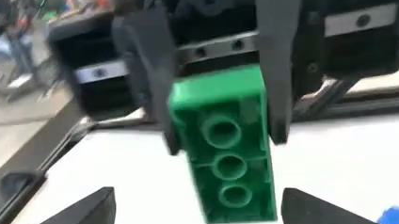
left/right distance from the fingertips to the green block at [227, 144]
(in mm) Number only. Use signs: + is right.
+10
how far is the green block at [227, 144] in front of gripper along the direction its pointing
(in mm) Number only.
10
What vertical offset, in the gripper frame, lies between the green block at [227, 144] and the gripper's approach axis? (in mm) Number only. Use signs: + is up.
+18
